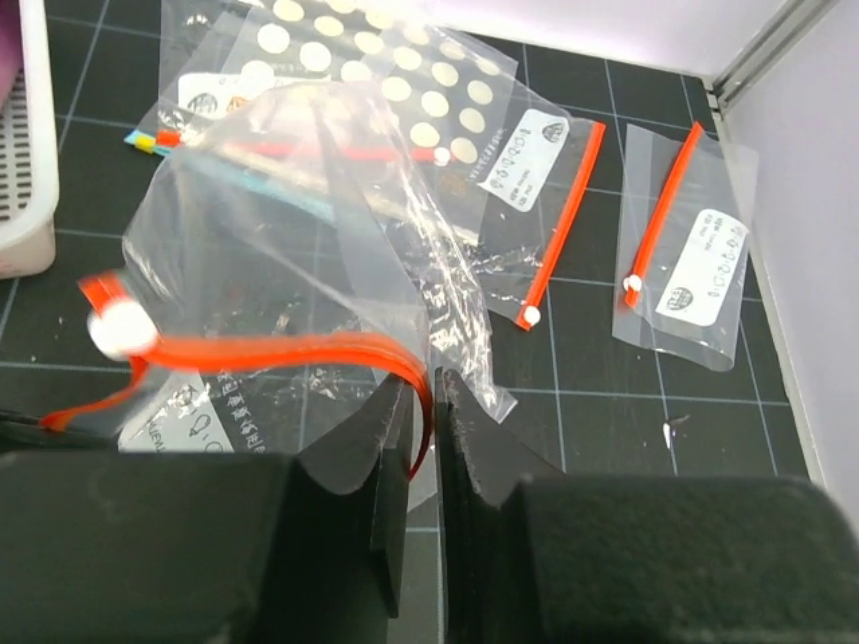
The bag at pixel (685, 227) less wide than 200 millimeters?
yes
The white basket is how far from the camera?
about 294 millimeters
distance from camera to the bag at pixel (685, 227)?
about 534 millimeters
